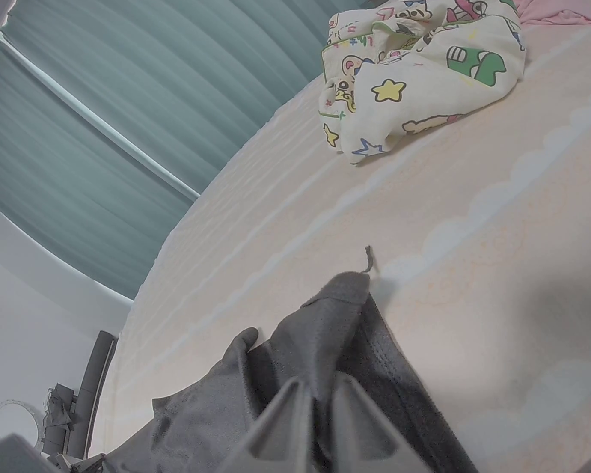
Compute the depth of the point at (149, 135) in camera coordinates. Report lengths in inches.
Roughly 50.2 in.
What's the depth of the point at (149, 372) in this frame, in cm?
Roughly 28.0 cm.
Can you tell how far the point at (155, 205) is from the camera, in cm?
Roughly 158.2 cm.
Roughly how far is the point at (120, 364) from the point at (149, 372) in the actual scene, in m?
Roughly 0.430 m.
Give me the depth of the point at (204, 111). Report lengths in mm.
Roughly 1260 mm.
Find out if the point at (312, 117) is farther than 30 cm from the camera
Yep.
